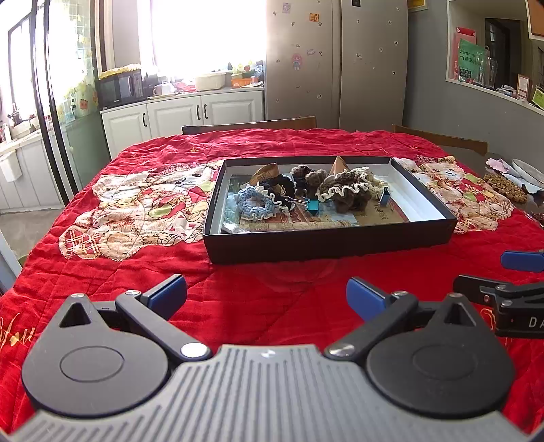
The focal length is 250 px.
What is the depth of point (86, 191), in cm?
42.8
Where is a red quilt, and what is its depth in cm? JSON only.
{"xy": [282, 303], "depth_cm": 23.3}
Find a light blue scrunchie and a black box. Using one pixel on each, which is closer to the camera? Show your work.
Light blue scrunchie: pixel (248, 212), depth ~ 33.2 cm
Black box: pixel (433, 227), depth ~ 26.8 cm
Depths: 26.8 < 33.2
Closer to the camera: black box
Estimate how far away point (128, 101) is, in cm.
164.6
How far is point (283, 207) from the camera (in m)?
0.327
